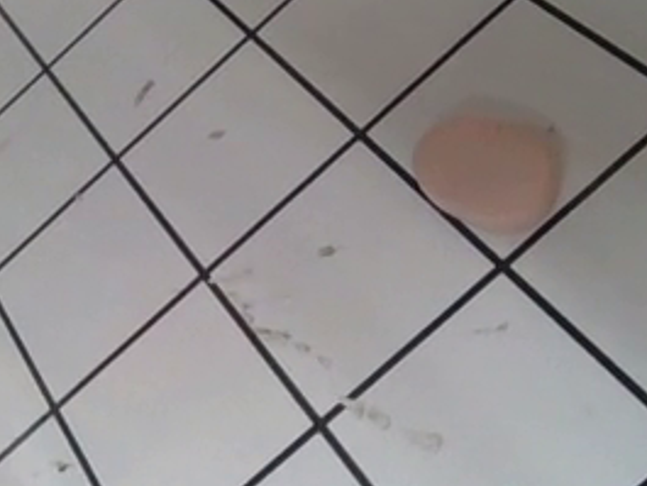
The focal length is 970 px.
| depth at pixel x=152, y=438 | 436 millimeters |
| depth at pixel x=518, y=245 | 412 millimeters |
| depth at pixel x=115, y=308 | 476 millimeters |
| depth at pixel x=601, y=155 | 416 millimeters |
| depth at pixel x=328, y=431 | 407 millimeters |
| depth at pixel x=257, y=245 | 461 millimeters |
